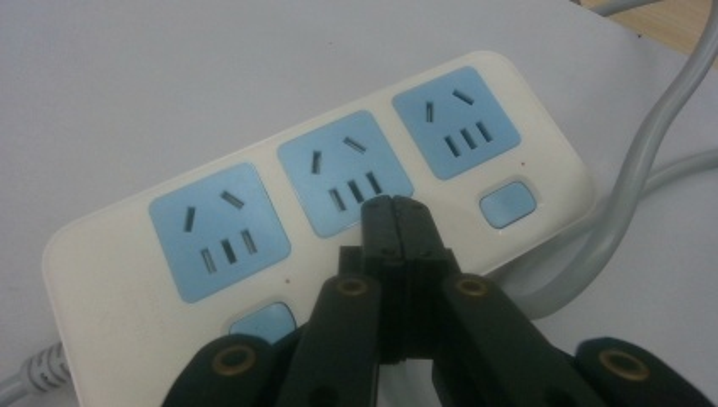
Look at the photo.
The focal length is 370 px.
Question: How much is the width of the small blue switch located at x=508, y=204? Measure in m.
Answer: The estimated width of the small blue switch located at x=508, y=204 is 0.011 meters.

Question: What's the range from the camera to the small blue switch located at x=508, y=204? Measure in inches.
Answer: The small blue switch located at x=508, y=204 appears at a camera distance of 4.6 inches.

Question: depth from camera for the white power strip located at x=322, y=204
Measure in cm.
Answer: The depth of the white power strip located at x=322, y=204 is 11.3 centimeters.

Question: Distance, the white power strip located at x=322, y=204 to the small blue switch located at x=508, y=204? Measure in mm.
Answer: The straight-line distance between the white power strip located at x=322, y=204 and the small blue switch located at x=508, y=204 is 59 millimeters.

